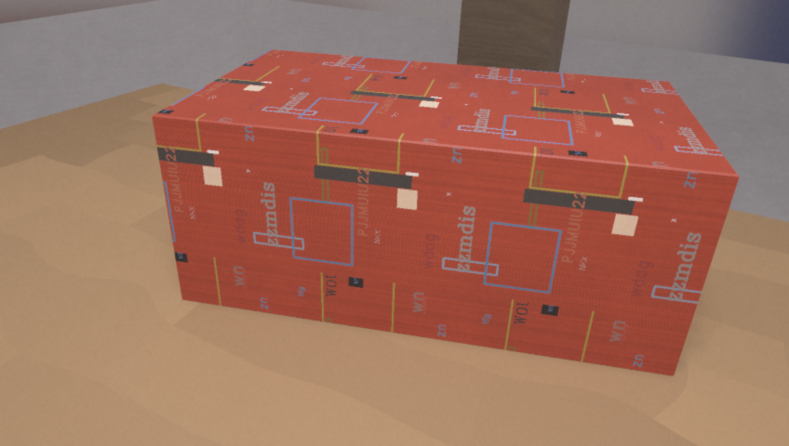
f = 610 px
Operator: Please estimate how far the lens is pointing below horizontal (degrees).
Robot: 28°
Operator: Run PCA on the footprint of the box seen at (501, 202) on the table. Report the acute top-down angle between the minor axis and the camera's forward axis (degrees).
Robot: 12°
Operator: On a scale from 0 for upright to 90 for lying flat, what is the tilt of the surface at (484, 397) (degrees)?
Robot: 90°
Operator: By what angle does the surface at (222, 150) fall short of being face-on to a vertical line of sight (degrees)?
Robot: 90°
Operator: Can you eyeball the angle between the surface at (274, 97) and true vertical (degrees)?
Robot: 90°
